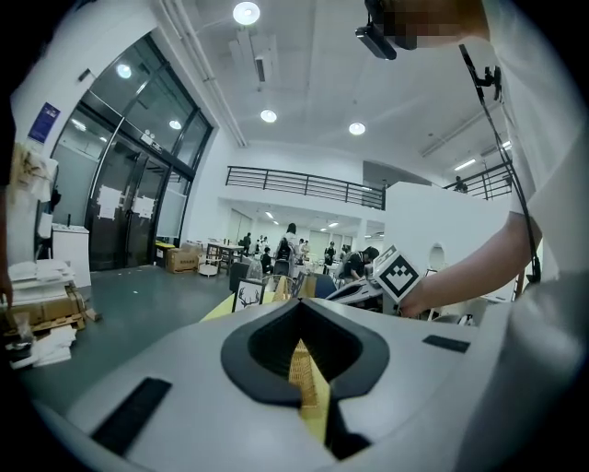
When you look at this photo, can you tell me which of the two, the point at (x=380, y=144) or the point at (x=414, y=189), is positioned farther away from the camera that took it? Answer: The point at (x=380, y=144)
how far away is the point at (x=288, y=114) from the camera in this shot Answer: Roughly 378 cm
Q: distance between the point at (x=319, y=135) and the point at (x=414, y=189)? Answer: Roughly 359 cm
